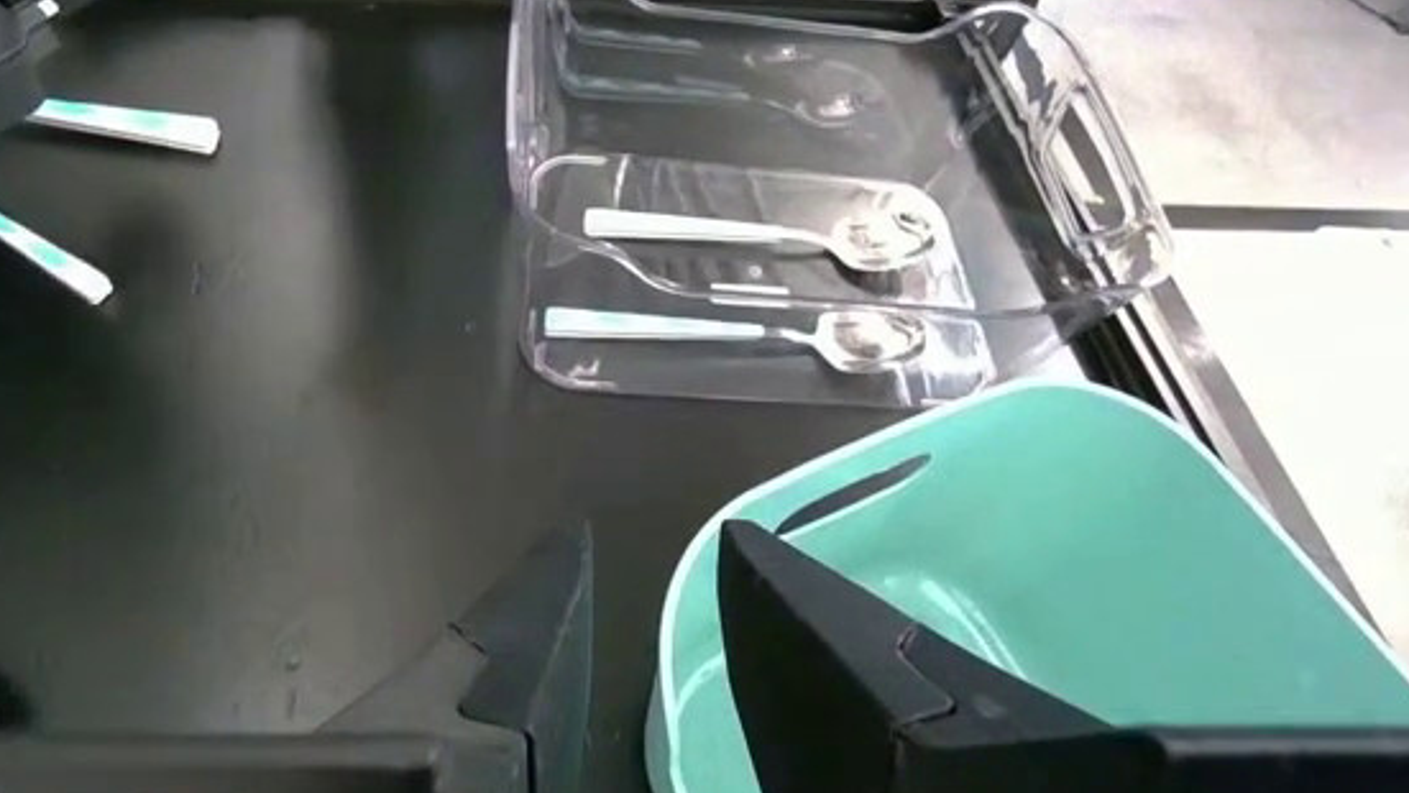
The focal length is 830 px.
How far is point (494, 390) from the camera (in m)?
0.362
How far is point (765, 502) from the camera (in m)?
0.221
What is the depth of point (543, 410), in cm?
36.0
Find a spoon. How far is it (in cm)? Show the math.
Pixel: (863, 341)
Edge pixels: (548, 337), (923, 343)
Span in the image = sqrt((923 - 548)^2 + (343 - 337)^2) = 375 px
True span: about 18.2 cm
Depth = focal length * true span / span in the image = 830 * 18.2 / 375 = 40.3 cm
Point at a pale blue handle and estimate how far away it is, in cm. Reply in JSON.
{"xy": [566, 323], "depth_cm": 38.0}
